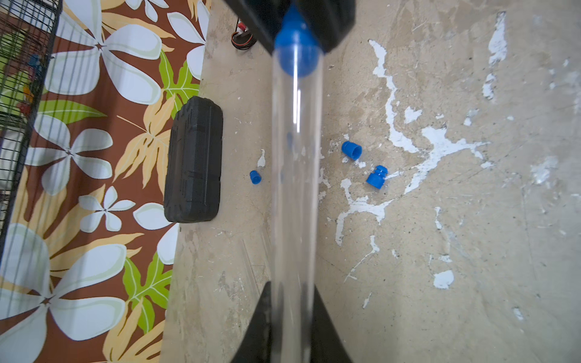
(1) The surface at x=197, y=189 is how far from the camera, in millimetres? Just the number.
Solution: 387
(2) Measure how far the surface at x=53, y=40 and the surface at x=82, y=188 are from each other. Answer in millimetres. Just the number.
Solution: 267
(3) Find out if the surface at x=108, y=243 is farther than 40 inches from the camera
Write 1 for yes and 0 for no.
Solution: 0
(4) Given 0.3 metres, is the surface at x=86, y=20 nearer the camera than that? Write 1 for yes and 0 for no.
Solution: 0
